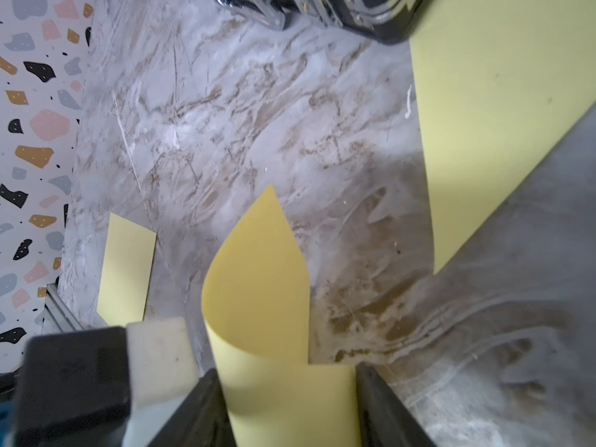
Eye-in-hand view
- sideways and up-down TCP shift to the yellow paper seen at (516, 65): 4 inches right and 4 inches up
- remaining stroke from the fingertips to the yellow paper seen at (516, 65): 3 inches
